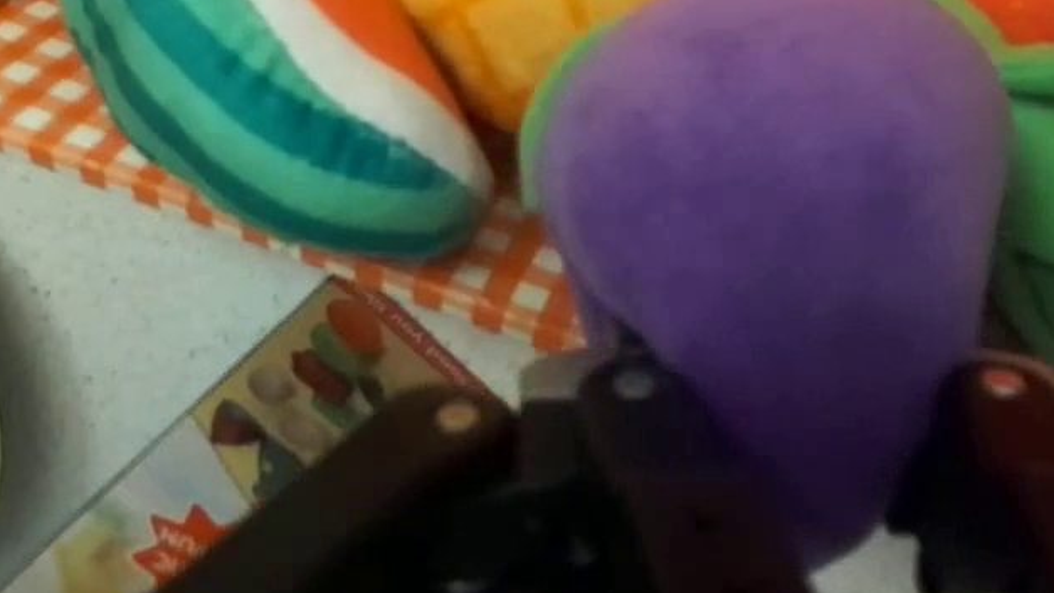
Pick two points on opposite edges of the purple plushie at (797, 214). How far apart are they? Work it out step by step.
True span ≈ 5.2 cm
Edge pixels: (655, 354), (977, 37)
Apparent span = √((977 - 655)² + (354 - 37)²) = 452 px
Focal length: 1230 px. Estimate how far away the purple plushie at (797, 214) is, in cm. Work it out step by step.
Distance from the camera = focal length × true span / apparent span = 1230 × 5.2 / 452 = 14.2 cm
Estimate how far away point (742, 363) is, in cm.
13.2
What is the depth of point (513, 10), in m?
0.20
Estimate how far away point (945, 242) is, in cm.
13.3
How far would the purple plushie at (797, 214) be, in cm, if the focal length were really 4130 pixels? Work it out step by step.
Distance from the camera = focal length × true span / apparent span = 4130 × 5.2 / 452 = 47.5 cm
